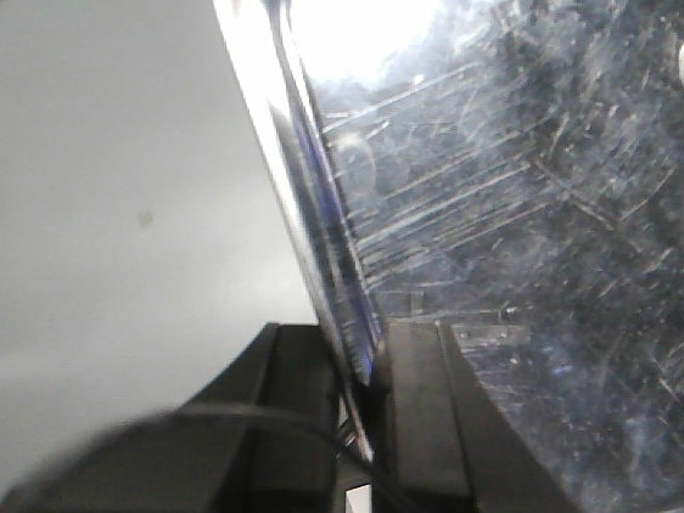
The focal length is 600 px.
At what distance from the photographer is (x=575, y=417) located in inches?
6.39

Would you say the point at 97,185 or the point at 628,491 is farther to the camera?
the point at 97,185

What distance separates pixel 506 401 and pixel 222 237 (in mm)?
883

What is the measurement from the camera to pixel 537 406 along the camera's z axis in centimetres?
16.2

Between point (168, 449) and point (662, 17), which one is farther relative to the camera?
point (662, 17)

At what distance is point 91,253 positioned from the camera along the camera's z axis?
38.74 inches

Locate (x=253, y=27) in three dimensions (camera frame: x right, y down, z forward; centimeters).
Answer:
(-2.0, -5.1, 13.3)

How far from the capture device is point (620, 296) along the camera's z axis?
0.515 feet

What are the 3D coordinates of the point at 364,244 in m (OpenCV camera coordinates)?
(0.006, -0.003, 0.149)

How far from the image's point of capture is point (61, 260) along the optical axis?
109.8 cm

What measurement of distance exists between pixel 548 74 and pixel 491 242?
0.140ft

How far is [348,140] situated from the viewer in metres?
0.142

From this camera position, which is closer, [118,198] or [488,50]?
[488,50]

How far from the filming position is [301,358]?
0.107 metres

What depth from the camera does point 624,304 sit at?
15.7cm

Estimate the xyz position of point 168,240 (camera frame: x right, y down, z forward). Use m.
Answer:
(-0.282, -0.027, 0.980)

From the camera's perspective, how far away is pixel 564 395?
0.162 meters

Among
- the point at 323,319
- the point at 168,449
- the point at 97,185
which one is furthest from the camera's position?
the point at 97,185

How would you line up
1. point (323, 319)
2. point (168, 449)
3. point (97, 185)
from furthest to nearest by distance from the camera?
point (97, 185)
point (323, 319)
point (168, 449)

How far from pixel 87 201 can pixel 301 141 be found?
0.962m

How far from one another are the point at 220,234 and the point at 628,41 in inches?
35.55

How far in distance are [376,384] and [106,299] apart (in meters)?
0.950

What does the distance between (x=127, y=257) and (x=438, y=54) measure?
3.011 feet
